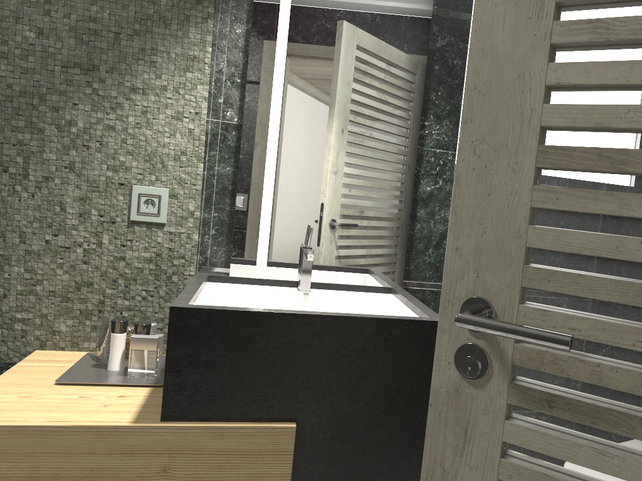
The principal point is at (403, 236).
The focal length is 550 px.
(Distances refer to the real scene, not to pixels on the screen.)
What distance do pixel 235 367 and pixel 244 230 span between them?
668 millimetres

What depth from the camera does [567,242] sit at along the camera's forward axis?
2.83ft

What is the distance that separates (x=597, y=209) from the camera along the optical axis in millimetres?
842

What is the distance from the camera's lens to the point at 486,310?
0.92 meters

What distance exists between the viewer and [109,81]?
1954mm

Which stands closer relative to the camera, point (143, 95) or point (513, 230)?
point (513, 230)

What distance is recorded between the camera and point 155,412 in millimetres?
1560

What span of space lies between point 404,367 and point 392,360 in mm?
46

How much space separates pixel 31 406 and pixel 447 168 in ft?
5.32

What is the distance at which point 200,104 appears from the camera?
2030 millimetres

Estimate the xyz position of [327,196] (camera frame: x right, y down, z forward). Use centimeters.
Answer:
(-29, -16, 213)

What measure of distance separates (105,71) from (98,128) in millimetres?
206

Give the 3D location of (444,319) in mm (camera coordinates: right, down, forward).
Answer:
(72, 146, 968)

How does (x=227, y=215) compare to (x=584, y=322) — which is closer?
(x=584, y=322)

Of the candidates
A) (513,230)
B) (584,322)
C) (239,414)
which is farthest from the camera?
(239,414)

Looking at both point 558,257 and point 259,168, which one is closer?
point 558,257

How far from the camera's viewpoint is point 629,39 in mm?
819

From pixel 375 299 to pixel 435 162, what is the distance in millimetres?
624

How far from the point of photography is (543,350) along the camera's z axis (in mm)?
883

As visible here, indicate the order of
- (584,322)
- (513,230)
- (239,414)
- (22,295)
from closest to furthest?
(584,322) → (513,230) → (239,414) → (22,295)

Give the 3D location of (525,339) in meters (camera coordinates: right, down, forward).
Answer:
(0.18, 0.15, 0.81)

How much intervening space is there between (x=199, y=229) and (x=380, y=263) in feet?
2.32

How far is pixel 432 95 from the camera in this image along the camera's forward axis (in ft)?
7.36
